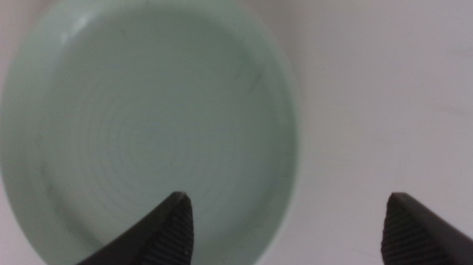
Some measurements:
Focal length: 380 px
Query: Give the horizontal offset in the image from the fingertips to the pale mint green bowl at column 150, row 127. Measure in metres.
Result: left: 0.075 m
